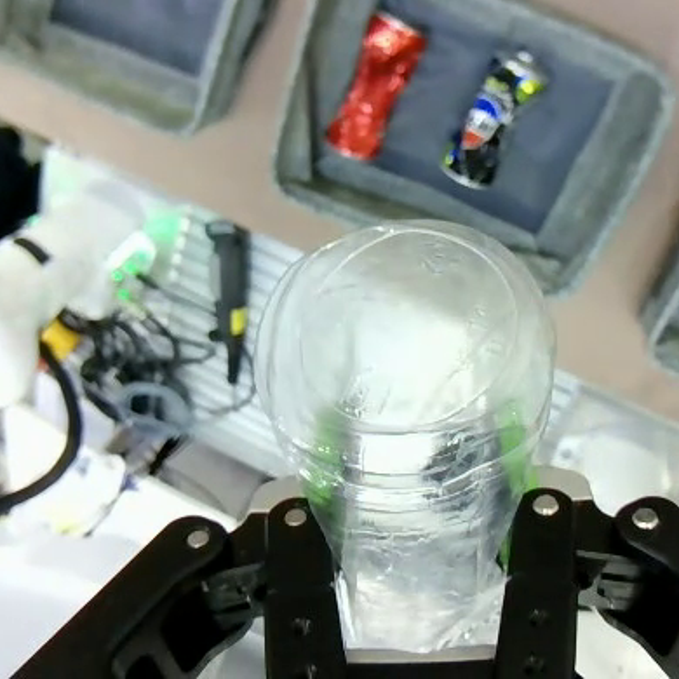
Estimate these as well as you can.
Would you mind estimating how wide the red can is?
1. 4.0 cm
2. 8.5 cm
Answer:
1.
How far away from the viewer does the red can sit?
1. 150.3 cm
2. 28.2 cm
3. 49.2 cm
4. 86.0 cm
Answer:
3.
